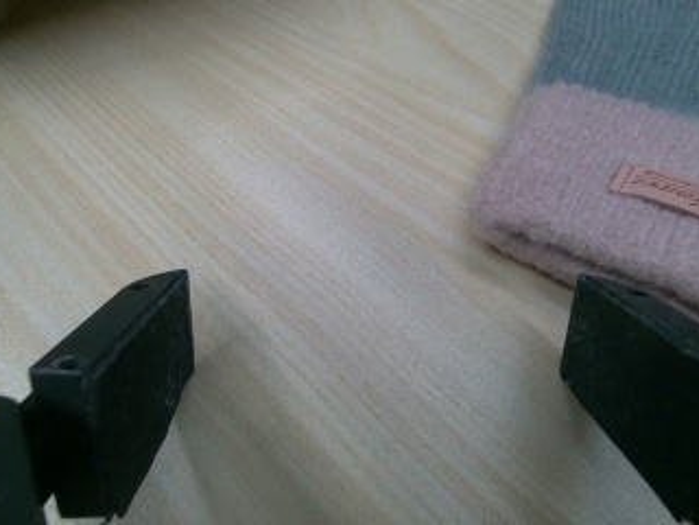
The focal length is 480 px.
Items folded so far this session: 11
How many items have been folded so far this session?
11 items
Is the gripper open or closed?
The gripper is open.
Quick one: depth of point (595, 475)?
9.4 centimetres
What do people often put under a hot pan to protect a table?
A trivet
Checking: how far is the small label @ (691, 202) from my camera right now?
10.4 centimetres
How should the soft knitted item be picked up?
Gently, without snagging the knit
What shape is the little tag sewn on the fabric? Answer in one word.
Rectangular
